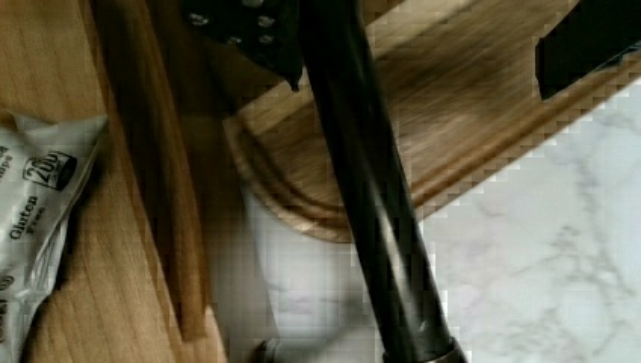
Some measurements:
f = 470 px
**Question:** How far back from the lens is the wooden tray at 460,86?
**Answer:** about 21.5 centimetres

